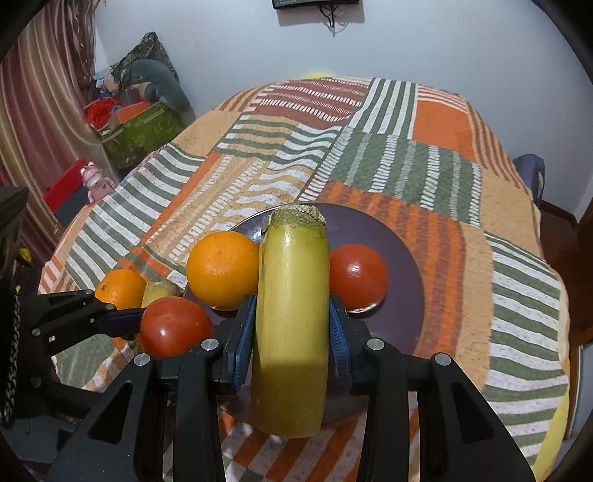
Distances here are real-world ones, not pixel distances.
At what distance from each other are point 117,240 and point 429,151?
45.9cm

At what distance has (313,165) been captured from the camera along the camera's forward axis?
0.884 feet

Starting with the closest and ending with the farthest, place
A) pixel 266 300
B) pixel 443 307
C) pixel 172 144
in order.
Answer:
pixel 266 300
pixel 443 307
pixel 172 144

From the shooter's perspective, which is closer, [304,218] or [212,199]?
[304,218]

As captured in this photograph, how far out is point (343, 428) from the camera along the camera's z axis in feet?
0.351

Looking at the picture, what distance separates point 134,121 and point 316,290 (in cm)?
146.9

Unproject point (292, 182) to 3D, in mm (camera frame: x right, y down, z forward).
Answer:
(3, -73, 255)

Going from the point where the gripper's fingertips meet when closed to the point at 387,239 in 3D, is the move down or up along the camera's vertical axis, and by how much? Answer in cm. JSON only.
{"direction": "up", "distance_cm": 4.2}

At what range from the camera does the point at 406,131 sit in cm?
29.1

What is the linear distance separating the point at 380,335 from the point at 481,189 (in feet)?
0.825

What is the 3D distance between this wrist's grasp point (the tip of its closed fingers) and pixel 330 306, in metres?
0.033

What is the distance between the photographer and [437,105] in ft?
1.056

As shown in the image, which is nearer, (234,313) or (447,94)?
(234,313)

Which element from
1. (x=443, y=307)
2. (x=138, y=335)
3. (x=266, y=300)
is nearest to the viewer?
(x=266, y=300)

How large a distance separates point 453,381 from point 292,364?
0.062 meters

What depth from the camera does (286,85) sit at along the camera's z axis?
39.3 centimetres

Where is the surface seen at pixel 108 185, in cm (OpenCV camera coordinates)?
(-74.7, -25.0, 70.3)

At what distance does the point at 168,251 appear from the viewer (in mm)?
236

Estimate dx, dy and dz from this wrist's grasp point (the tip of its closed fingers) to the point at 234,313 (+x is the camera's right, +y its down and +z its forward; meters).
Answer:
(-0.046, 0.017, 0.047)

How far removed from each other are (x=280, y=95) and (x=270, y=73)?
865 mm

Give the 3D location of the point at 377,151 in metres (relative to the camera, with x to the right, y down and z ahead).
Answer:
(0.119, -0.129, 0.279)

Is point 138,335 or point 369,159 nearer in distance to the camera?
point 138,335

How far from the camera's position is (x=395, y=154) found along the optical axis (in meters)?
0.268

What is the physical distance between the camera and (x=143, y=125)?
103.4cm

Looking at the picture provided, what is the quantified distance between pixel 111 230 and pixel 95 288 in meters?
0.094

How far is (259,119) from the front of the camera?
0.348 m

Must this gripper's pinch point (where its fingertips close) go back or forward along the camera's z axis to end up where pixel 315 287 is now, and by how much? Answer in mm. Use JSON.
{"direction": "back", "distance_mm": 29}
